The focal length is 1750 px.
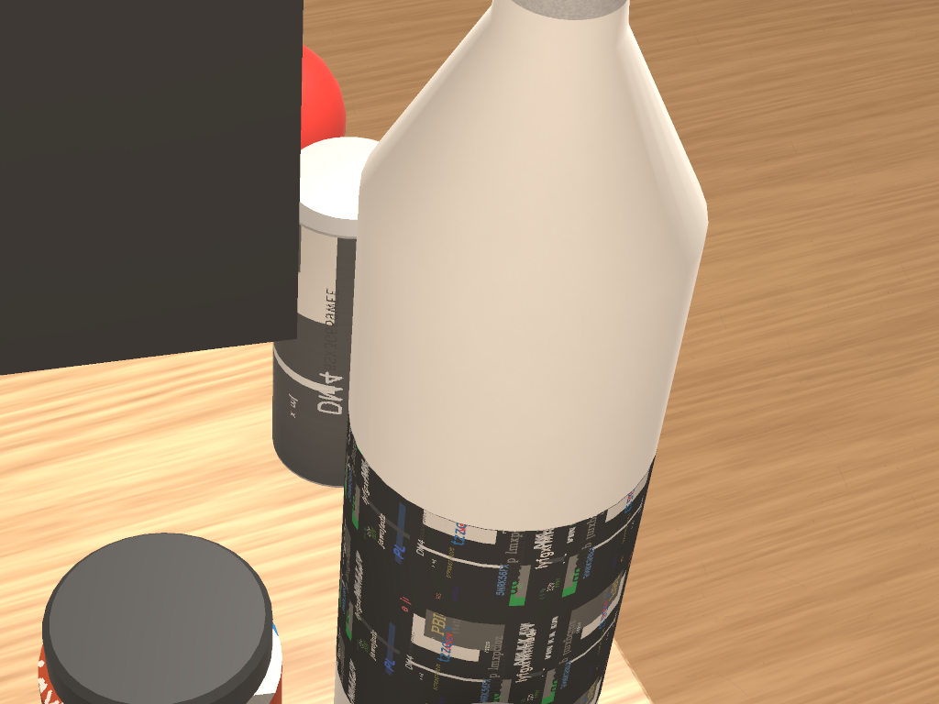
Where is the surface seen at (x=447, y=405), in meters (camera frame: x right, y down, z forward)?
(-0.005, 0.013, 0.434)

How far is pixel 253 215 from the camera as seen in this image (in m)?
0.535

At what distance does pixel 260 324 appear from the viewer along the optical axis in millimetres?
567

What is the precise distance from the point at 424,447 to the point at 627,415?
5.3 cm

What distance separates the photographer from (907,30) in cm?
204.7

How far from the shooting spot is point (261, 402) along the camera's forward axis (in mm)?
701

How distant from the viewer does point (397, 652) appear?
0.512 m

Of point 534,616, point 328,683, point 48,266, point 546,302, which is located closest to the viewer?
point 546,302

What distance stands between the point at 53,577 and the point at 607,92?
32.8 cm

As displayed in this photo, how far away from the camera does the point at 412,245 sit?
413mm

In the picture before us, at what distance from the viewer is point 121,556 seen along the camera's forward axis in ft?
1.555

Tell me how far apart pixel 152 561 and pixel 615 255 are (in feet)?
0.520

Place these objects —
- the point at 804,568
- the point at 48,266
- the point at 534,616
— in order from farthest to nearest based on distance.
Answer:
the point at 804,568
the point at 48,266
the point at 534,616

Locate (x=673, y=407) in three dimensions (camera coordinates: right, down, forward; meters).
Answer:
(0.183, 0.050, 1.568)

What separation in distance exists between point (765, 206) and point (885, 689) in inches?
23.28

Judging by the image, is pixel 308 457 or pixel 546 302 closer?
pixel 546 302

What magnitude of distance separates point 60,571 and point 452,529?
0.734 feet

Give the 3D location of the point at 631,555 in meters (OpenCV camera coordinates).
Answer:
(0.047, 0.060, 0.512)

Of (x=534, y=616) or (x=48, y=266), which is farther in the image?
(x=48, y=266)

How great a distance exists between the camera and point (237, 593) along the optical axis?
46.8 centimetres

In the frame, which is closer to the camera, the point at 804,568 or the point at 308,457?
the point at 308,457

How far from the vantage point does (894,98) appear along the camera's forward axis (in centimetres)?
194.5

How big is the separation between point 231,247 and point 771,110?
4.742ft
